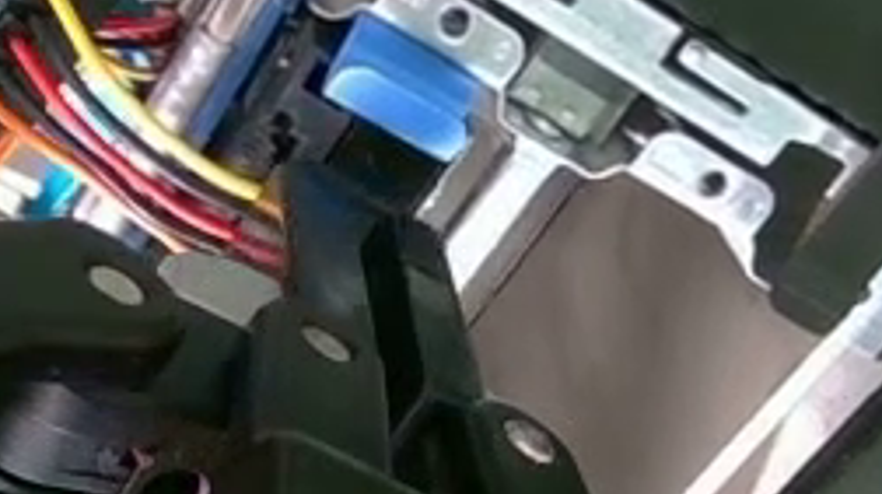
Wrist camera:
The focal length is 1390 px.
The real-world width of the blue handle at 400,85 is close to 1 centimeter.
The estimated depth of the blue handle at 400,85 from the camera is 15 centimeters.
